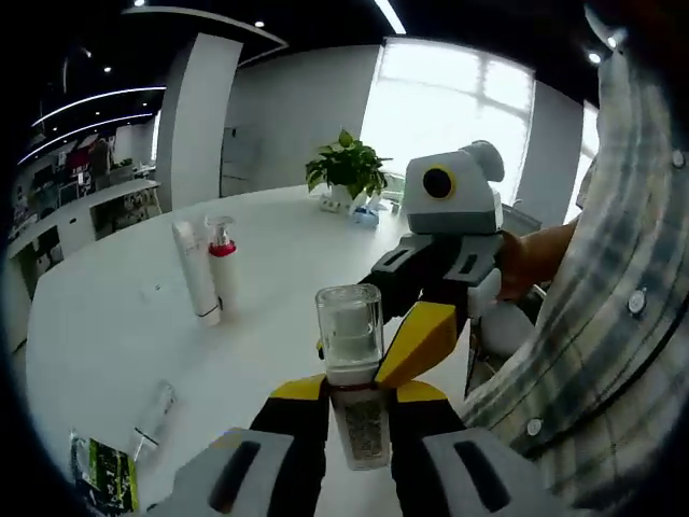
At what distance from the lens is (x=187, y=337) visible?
10.85 inches

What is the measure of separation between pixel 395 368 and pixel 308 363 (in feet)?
0.800

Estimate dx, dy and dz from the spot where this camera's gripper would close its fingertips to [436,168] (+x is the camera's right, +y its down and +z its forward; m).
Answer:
(0.062, -0.126, 0.021)

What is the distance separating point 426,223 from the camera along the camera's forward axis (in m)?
0.177

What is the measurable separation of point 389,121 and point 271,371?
248.4 centimetres

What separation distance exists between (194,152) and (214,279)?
2578 mm

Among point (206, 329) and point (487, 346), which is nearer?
point (206, 329)

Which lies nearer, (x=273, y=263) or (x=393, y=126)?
(x=273, y=263)

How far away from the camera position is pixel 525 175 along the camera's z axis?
5.473 ft

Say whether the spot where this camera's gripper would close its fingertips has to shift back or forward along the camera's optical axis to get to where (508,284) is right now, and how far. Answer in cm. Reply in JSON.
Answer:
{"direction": "forward", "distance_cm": 5.8}

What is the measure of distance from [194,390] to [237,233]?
21.02 inches

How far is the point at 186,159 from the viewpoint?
1771 millimetres

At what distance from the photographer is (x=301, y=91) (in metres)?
2.070

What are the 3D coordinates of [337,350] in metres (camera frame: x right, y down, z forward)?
(-0.008, 0.035, 0.098)

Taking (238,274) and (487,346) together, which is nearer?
(238,274)

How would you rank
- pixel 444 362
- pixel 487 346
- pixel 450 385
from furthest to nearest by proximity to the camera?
1. pixel 487 346
2. pixel 444 362
3. pixel 450 385

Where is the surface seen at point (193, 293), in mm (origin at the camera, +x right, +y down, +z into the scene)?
(-237, 31, 273)

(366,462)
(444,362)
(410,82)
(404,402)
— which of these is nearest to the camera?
(404,402)

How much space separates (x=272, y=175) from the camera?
8.652 ft

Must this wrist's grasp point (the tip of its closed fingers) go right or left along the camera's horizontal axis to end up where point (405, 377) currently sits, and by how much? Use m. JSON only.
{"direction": "right", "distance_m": 0.025}

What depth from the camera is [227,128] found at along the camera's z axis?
2531 mm

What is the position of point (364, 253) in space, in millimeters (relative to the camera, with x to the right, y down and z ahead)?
(29, -55, 662)

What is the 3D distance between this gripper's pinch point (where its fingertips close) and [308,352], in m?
0.216

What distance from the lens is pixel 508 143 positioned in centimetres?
163.2

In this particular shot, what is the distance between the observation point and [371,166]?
3.109 feet

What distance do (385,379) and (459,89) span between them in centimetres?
265.5

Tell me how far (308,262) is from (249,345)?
0.947 feet
